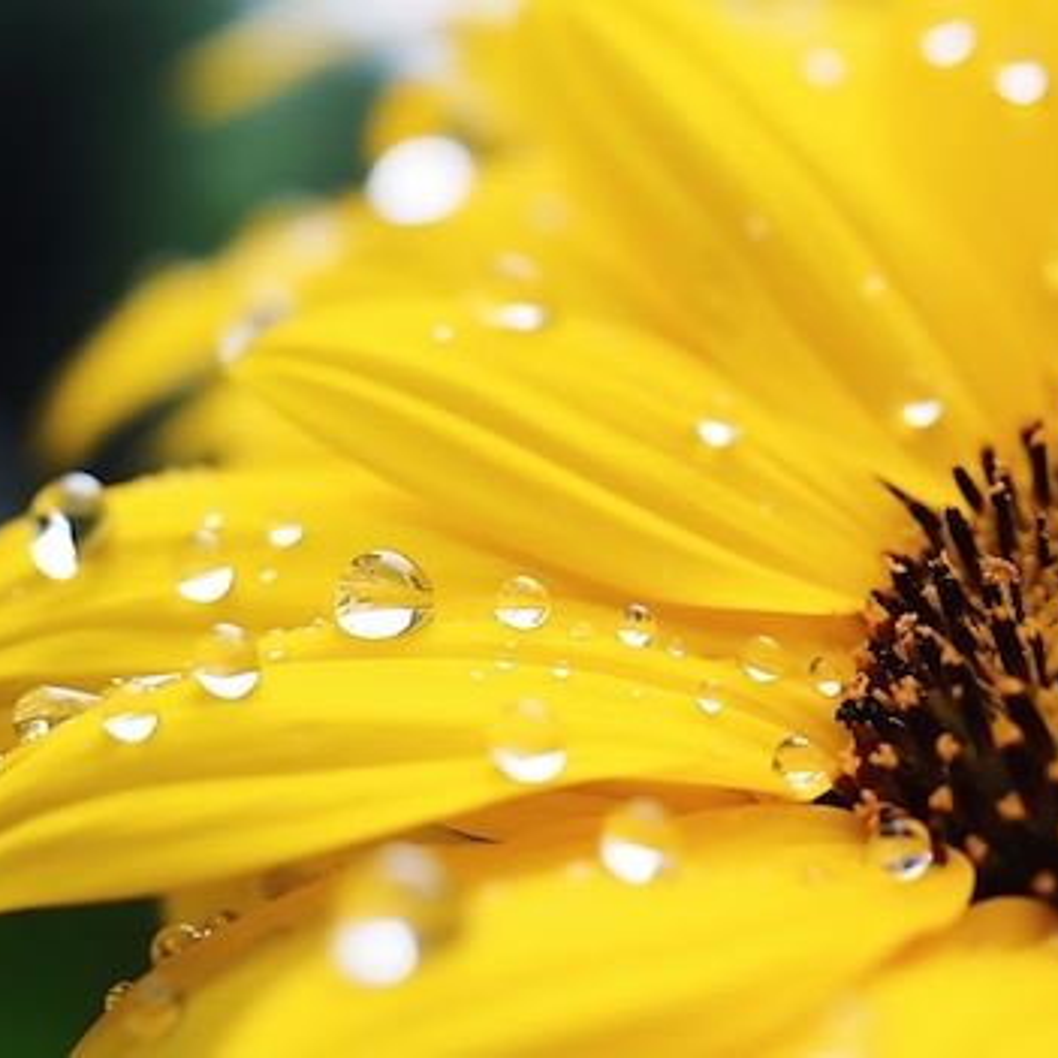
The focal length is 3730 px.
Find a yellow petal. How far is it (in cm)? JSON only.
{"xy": [589, 453], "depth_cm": 18.9}
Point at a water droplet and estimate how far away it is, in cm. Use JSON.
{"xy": [390, 914], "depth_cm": 15.1}
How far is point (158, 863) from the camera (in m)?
0.159
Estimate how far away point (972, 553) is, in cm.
19.3
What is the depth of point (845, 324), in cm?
20.2
